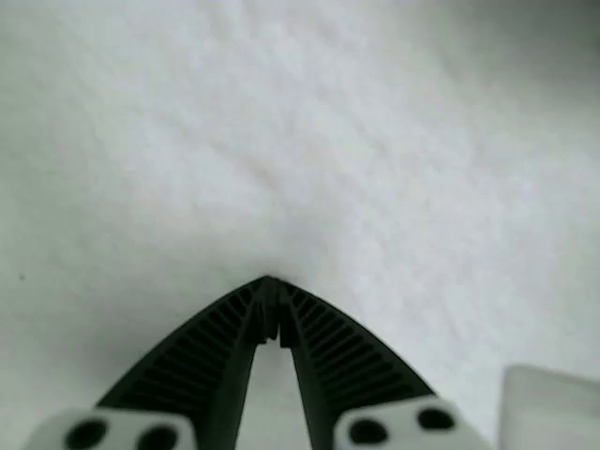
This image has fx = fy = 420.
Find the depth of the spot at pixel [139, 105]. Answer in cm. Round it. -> around 13 cm
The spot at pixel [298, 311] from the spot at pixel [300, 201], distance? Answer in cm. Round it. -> around 5 cm
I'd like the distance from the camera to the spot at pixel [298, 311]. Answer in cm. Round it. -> around 11 cm
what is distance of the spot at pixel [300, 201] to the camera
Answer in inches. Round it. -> around 6 in
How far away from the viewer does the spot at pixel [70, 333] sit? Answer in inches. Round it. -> around 6 in
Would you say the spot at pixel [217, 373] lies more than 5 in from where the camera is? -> no
